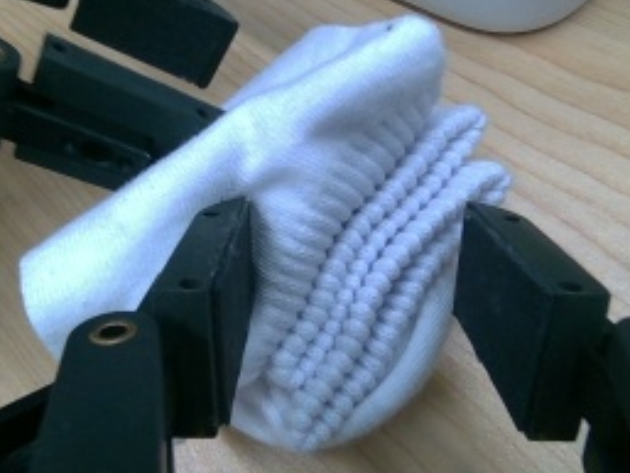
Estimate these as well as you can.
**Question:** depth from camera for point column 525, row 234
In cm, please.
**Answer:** 8.5 cm

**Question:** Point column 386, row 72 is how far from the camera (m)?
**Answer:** 0.098 m

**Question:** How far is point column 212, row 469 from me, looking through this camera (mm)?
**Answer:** 124 mm

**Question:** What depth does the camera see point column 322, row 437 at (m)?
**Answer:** 0.115 m

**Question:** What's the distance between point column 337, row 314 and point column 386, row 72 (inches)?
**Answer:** 1.8 in

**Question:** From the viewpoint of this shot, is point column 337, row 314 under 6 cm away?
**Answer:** no

